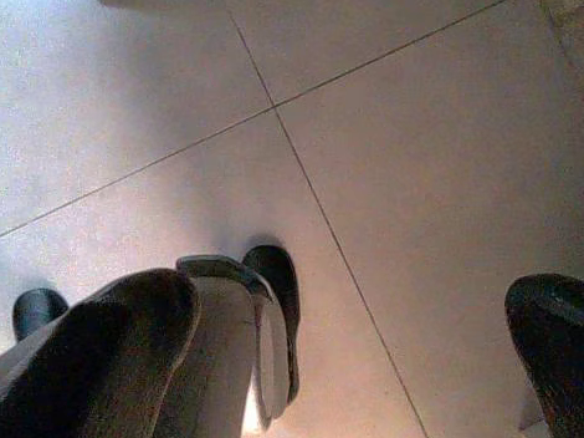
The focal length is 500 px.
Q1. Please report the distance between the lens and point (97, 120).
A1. 0.639 metres

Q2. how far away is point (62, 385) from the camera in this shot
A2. 0.062 metres

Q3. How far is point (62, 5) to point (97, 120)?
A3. 0.147 metres

